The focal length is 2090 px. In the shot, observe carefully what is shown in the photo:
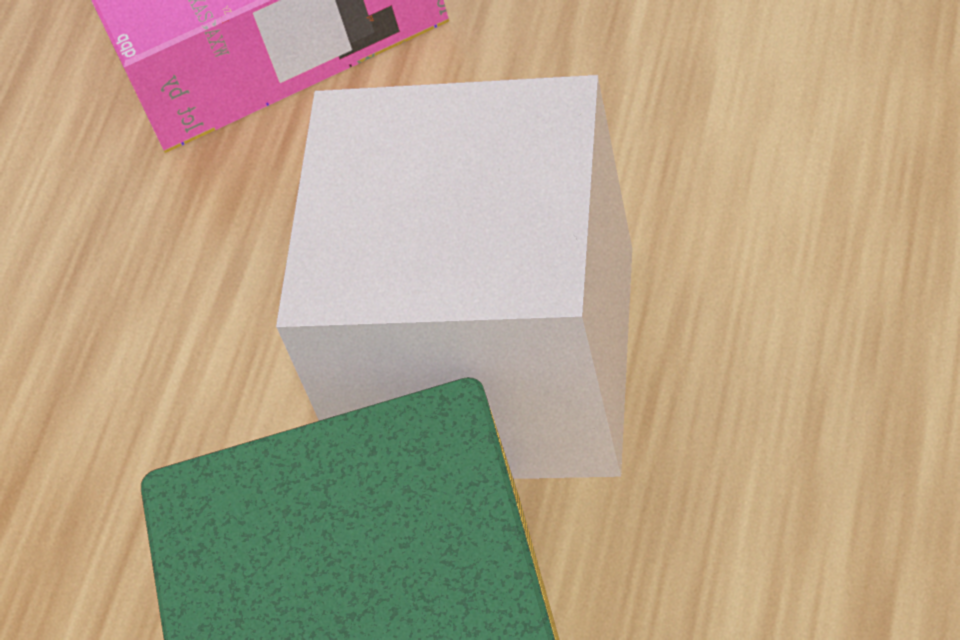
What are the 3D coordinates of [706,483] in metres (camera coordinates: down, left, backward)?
(0.030, -0.042, -0.384)

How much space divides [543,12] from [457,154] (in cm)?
9.7

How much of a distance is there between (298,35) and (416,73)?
0.028 m

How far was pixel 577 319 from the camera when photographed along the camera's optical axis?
1.137 ft

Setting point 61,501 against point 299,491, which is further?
point 61,501

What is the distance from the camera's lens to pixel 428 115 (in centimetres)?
37.7

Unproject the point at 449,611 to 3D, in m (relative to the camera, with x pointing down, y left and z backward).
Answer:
(0.046, 0.005, -0.334)

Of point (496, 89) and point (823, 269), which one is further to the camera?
point (823, 269)

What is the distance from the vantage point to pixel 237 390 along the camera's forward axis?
0.415 m

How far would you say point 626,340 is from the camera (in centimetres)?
40.3

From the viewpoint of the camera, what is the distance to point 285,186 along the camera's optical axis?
443 mm

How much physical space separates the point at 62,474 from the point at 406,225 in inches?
3.79

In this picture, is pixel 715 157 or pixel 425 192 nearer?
pixel 425 192

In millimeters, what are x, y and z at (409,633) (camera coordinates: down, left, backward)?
(50, 11, -333)

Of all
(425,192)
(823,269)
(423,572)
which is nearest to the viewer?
(423,572)

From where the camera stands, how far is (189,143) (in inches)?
17.91

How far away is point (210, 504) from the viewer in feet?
1.159

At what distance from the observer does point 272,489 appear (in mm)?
353

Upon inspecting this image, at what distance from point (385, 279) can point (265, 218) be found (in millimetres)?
88

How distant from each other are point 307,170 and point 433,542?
7.5cm

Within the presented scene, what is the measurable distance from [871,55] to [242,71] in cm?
13.2

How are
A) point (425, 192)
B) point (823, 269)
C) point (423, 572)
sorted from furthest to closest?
point (823, 269)
point (425, 192)
point (423, 572)

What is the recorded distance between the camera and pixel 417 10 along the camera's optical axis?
17.87 inches
